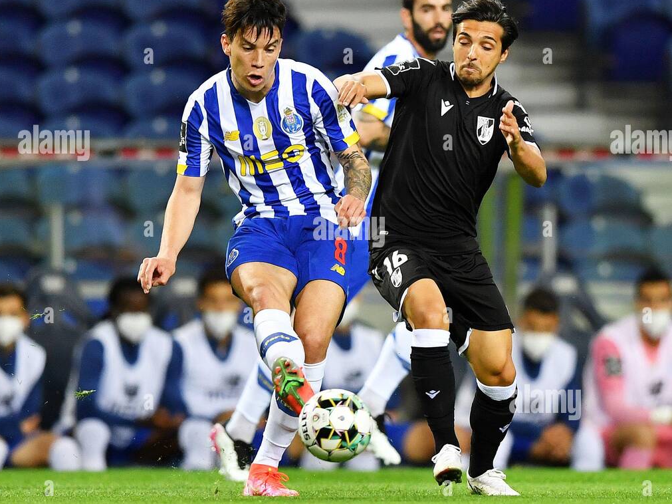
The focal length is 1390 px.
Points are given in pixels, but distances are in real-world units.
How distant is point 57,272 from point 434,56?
267 cm

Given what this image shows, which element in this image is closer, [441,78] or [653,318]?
[441,78]

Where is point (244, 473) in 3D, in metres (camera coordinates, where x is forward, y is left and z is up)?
(6.68, 0.44, -1.06)

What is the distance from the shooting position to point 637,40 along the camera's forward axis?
11.7m

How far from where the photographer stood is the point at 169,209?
5820mm

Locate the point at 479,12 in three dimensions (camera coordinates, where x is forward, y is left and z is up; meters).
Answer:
(5.68, -0.59, 0.97)

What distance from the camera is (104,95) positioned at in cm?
1092

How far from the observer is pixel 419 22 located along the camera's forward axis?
7207mm

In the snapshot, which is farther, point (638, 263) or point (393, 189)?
point (638, 263)

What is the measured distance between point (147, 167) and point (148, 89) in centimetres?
247

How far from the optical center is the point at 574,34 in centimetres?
1209

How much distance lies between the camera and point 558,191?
8654 millimetres

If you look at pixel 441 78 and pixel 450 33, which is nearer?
pixel 441 78

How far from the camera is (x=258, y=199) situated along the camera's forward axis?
5.90 m

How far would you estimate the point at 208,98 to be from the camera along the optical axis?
19.0 ft

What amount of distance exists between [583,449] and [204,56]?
4.77 metres

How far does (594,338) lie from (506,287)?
26.0 inches

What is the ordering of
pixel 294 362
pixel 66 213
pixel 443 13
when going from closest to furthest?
pixel 294 362 < pixel 443 13 < pixel 66 213

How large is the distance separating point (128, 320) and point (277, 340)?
316 cm

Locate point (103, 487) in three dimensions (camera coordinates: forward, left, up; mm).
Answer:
(6523, 1089, -1100)

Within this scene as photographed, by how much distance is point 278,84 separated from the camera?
19.0ft

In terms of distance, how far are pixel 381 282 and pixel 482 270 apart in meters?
0.42

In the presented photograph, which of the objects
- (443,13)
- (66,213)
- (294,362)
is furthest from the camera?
(66,213)
